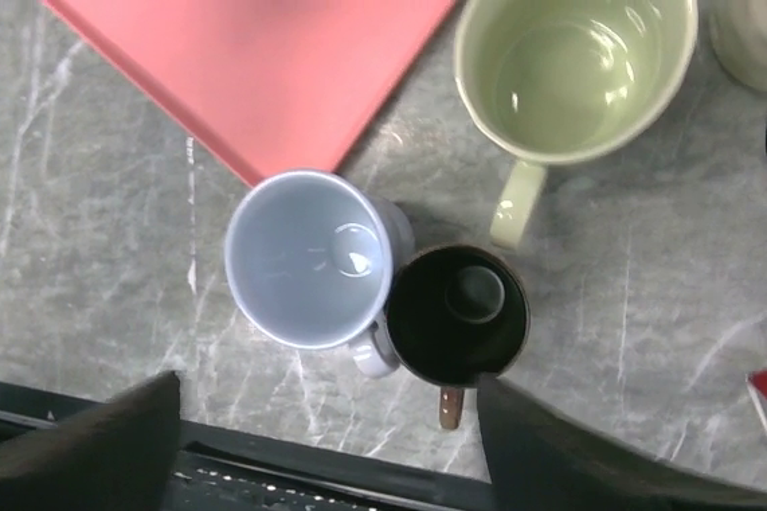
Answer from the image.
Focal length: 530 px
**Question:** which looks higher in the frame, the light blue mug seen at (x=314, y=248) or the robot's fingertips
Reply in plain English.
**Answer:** The light blue mug seen at (x=314, y=248) is higher in the frame.

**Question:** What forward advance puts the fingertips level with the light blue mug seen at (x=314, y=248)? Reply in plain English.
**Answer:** That'd be 150 millimetres.

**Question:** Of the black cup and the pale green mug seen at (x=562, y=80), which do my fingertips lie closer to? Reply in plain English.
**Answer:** The black cup is the nearer one.

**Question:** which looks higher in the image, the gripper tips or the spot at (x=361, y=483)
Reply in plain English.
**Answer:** The gripper tips are higher in the image.

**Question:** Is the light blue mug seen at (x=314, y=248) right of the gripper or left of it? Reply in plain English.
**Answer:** left

